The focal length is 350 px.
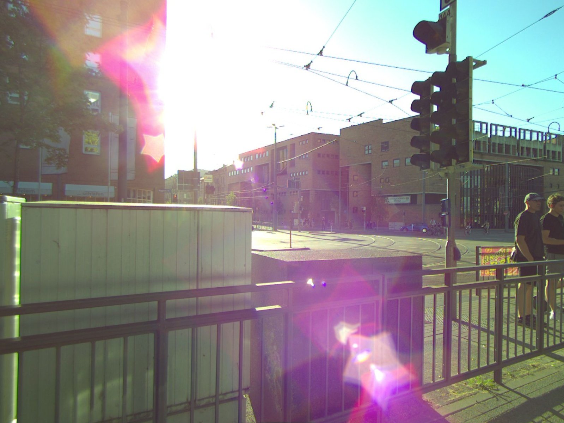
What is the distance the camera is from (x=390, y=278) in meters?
8.95

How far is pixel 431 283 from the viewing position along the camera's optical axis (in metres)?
8.43

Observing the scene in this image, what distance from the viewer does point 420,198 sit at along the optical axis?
63.4 meters

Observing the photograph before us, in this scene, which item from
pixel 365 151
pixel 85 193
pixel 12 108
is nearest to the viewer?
pixel 12 108

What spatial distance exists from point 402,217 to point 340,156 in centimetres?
2003

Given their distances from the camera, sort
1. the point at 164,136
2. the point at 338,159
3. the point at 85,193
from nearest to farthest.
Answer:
the point at 85,193
the point at 164,136
the point at 338,159

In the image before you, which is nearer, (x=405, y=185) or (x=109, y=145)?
(x=109, y=145)

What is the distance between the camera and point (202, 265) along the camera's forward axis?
11.1m

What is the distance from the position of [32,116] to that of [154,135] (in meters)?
16.2

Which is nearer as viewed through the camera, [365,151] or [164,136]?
[164,136]

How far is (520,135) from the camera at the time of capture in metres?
72.5

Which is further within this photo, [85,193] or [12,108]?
[85,193]

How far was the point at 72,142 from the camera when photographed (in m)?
24.6

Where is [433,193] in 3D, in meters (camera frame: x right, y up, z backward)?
(29.29, 3.35, -67.58)

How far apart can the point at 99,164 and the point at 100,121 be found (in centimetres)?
1384

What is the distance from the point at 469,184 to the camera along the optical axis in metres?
65.1

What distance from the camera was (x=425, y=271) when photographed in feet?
33.7

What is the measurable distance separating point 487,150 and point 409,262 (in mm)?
68090

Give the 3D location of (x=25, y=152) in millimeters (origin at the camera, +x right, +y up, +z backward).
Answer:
(-17221, 3821, -23168)

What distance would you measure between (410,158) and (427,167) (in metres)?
0.28

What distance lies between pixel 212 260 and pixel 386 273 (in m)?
5.92

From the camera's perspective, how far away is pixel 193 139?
3249 centimetres

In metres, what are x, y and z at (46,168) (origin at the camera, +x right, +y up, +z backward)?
(-13.46, 2.36, -19.70)
